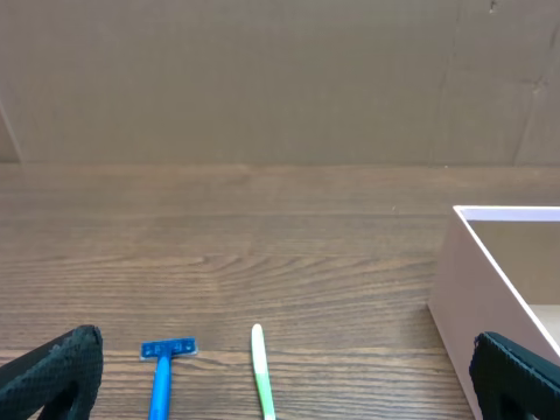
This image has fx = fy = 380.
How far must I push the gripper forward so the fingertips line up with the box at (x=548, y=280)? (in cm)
19.9

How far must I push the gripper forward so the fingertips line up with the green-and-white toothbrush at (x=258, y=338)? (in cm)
15.5

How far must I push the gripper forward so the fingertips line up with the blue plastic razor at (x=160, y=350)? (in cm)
14.0

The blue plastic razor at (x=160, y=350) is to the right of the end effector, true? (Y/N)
N

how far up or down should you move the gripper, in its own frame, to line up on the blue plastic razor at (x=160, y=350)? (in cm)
14.9 down

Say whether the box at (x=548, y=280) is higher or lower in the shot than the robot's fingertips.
higher

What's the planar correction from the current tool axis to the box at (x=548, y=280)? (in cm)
22.8 right, then 12.8 down

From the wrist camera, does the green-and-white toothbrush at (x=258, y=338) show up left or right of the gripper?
left

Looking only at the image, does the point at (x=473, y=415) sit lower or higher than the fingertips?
lower

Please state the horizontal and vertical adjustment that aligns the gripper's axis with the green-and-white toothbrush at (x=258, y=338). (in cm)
2.4 left, then 15.1 down

